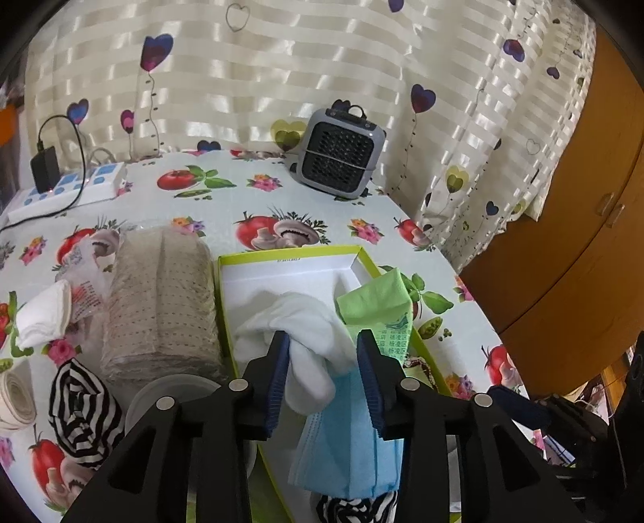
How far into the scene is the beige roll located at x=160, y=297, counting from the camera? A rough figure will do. Close to 13 centimeters.
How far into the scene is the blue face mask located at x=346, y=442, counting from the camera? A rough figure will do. Close to 11 centimeters.
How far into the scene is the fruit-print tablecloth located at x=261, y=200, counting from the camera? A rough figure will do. Close to 33 centimeters.
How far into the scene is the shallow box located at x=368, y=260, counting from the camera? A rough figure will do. Close to 26 centimeters.
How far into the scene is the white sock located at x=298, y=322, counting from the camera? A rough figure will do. Close to 12 centimeters.
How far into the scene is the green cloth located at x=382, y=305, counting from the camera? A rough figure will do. Close to 19 centimeters.
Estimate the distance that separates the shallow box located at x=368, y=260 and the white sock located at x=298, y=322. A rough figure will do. roughly 15 centimeters
